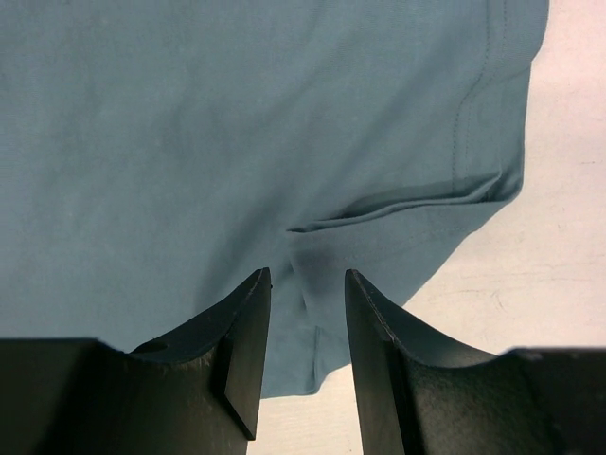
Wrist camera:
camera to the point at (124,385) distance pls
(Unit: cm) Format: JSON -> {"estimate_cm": 4.1}
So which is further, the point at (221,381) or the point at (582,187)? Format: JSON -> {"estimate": "point at (582,187)"}
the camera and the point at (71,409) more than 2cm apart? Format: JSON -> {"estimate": true}
